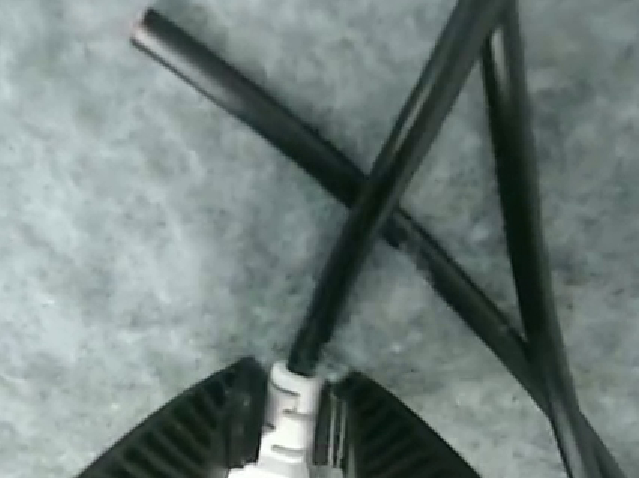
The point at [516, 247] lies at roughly ten centimetres from the camera.
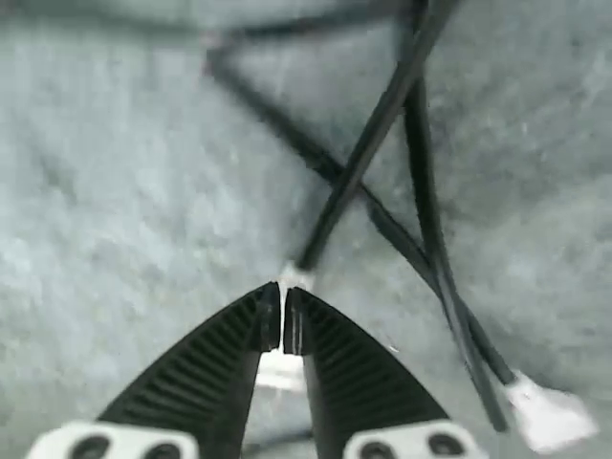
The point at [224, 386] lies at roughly nine centimetres from the camera.
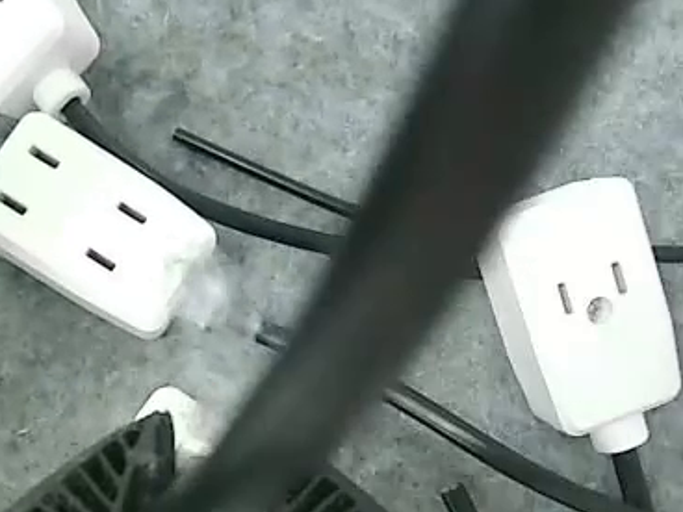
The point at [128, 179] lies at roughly eighteen centimetres from the camera.
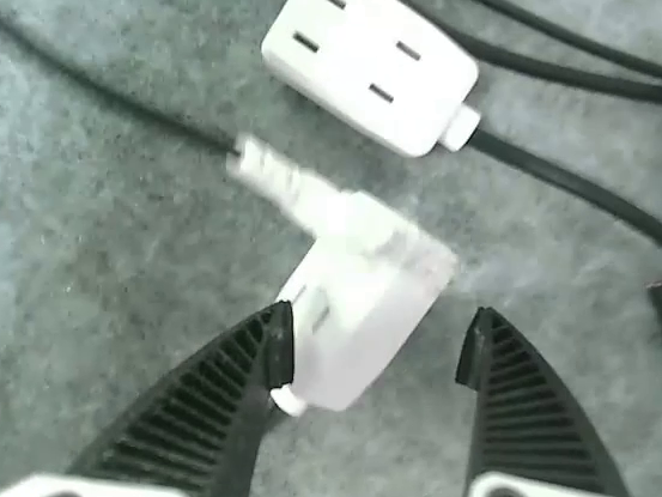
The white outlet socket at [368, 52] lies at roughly thirteen centimetres from the camera.
